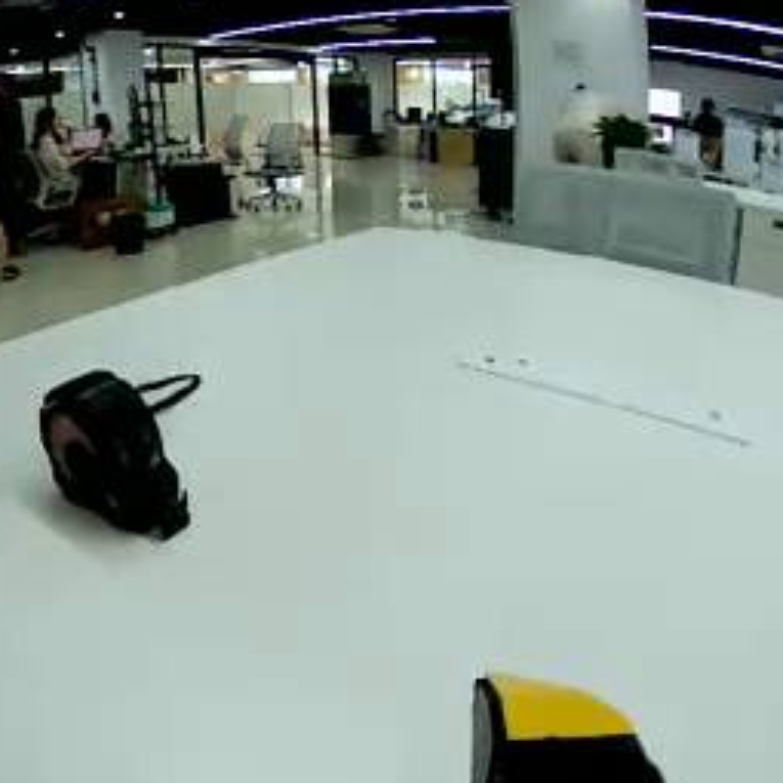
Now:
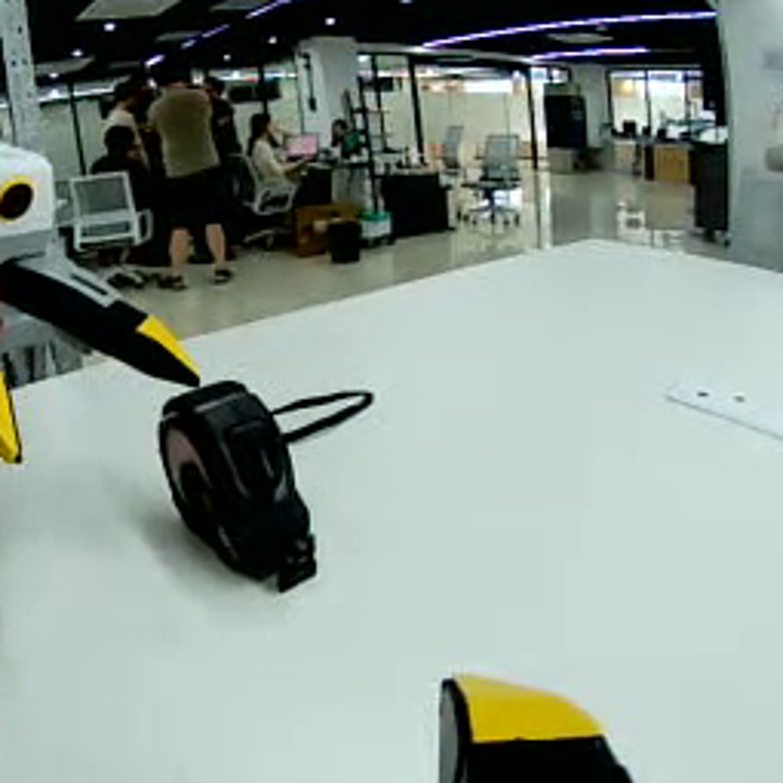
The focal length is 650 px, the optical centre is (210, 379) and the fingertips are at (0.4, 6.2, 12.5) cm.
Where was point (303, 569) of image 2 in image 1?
[178, 521]
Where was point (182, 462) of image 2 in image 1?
[67, 441]
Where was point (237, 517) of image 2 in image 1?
[122, 483]
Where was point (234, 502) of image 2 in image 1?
[118, 471]
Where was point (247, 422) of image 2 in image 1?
[124, 403]
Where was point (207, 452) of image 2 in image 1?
[93, 431]
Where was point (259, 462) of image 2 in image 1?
[140, 436]
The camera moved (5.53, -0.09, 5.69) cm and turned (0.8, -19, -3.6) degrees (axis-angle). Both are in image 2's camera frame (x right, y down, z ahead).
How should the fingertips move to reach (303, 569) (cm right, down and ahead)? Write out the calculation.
Match in image 1: (178, 521)
Lens distortion: small
With the camera's turn undone = (178, 521) rotated by (-0.8, 19, 3.6) degrees = (389, 541)
Disparity in x = 389 − 303 = 86 px
Pixels from centre = 389 − 210 = 179 px
Depth = (focal length × move right − pixels from centre × move ahead) ÷ disparity = (650 × 5.53 − 179 × 5.69) ÷ 86 = (3594.5 − 1018.51) ÷ 86 = 2575.99 ÷ 86 = 30.0 cm
Right of the camera ≈ 4.4 cm
Down from the camera ≈ 9.0 cm
Offset = (right, down, depth) − fingertips = (4.4, 9.0, 30.0) − (0.4, 6.2, 12.5) = (4.0, 2.8, 17.5) cm
Is that point where the fingertips would close? no
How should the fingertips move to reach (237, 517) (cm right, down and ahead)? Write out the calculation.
Match in image 1: (122, 483)
Lens distortion: small
With the camera's turn undone = (122, 483) rotated by (-0.8, 19, 3.6) degrees = (333, 494)
Disparity in x = 333 − 237 = 96 px
Pixels from centre = 333 − 210 = 123 px
Depth = (focal length × move right − pixels from centre × move ahead) ÷ disparity = (650 × 5.53 − 123 × 5.69) ÷ 96 = (3594.5 − 699.87) ÷ 96 = 2894.63 ÷ 96 = 30.2 cm
Right of the camera = (x − centre x) × depth ÷ focal length = (237 − 210) × 30.2 ÷ 650 = 1.3 cm
Down from the camera = (y − centre y) × depth ÷ focal length = (517 − 379) × 30.2 ÷ 650 = 6.4 cm
Offset = (right, down, depth) − fingertips = (1.3, 6.4, 30.2) − (0.4, 6.2, 12.5) = (0.9, 0.2, 17.7) cm
Is that point where the fingertips would close? no
